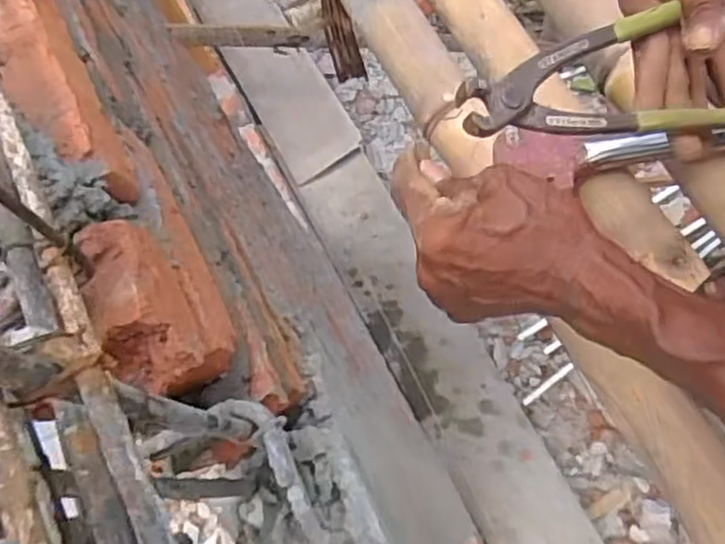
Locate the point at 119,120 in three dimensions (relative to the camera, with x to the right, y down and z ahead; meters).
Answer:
(-0.140, -0.093, 0.436)

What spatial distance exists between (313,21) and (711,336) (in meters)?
0.54

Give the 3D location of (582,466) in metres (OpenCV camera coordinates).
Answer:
(0.837, 0.710, 2.662)

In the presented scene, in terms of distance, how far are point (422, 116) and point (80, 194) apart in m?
0.33

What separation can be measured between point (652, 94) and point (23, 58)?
0.35m

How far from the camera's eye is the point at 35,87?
376 mm

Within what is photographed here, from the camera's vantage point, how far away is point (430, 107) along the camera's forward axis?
59.0 cm

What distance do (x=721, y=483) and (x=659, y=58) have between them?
290 millimetres

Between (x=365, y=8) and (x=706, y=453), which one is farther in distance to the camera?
(x=365, y=8)

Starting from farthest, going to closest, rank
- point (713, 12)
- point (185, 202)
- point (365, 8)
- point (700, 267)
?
point (365, 8) > point (700, 267) > point (185, 202) > point (713, 12)

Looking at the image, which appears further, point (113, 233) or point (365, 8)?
point (365, 8)

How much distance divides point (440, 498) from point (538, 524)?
36.7 cm

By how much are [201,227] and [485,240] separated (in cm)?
20.7

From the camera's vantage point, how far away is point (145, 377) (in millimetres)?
349

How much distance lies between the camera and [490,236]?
0.33 m

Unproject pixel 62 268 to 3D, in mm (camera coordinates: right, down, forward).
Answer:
(-112, -4, 294)

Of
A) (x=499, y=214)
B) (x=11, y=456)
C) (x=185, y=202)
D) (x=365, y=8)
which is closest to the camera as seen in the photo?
(x=11, y=456)

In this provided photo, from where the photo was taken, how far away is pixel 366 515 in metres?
0.48

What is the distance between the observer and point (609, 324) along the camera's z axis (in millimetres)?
336

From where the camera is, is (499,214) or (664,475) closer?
(499,214)

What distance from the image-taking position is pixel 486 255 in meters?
0.34

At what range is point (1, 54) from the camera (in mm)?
392

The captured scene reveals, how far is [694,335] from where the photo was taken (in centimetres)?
31.4
